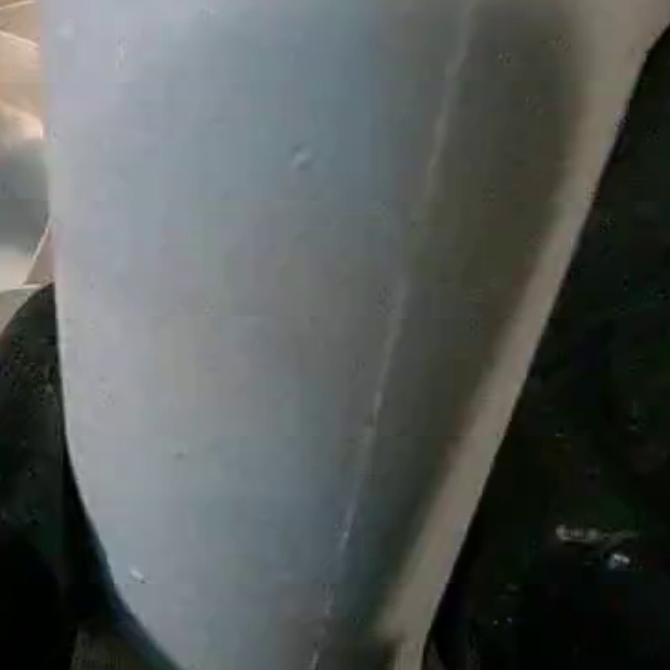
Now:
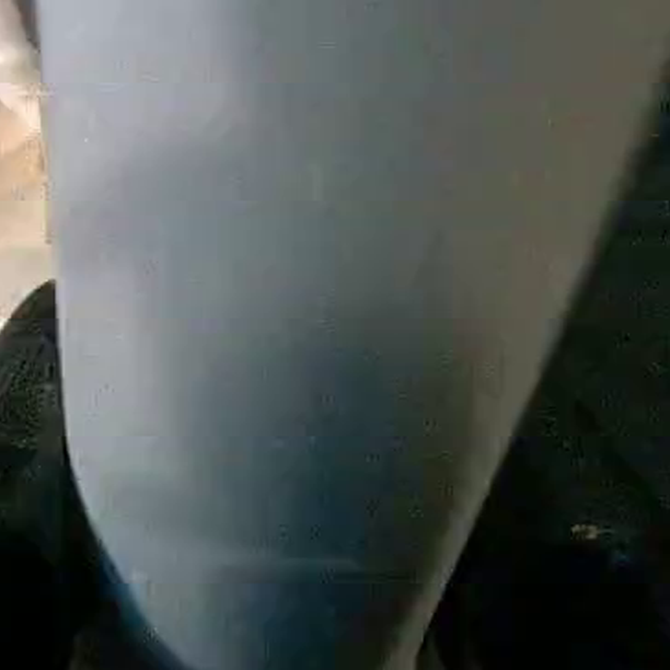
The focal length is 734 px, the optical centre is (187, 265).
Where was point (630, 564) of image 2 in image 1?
on the gripper
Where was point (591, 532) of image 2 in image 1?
on the gripper
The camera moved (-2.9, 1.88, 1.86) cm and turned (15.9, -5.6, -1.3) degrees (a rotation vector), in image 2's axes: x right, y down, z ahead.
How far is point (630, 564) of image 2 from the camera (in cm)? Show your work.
In image 1: it moves with the camera, so can't triangulate
Estimated depth: about 5.7 cm
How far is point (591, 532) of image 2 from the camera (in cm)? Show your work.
In image 1: it moves with the camera, so can't triangulate
Estimated depth: about 5.9 cm
